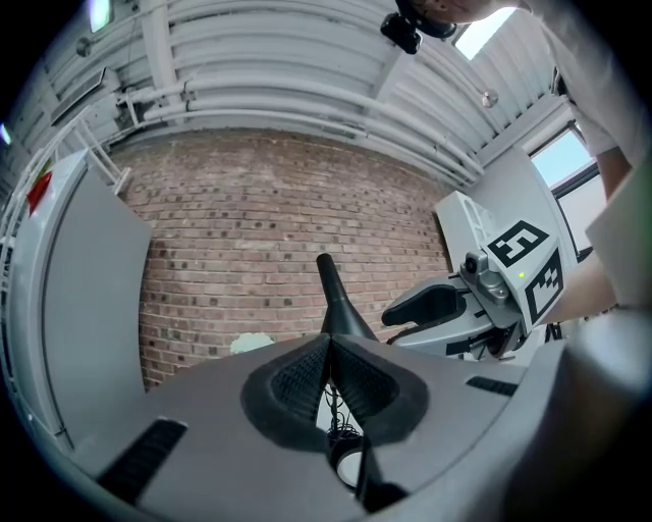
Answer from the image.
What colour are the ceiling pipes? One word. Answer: White
What's the front-to-back distance from the point at (455, 321) to the spot at (334, 296), relative to the camera? Answer: Measured from the camera, the spot at (334, 296) sits behind the point at (455, 321) by 7.6 inches.
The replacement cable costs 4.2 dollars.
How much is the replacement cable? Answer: The replacement cable costs 4.2 dollars.
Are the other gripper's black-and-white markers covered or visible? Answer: The black-and-white markers are visible.
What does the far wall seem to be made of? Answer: It seems to be made of brick.
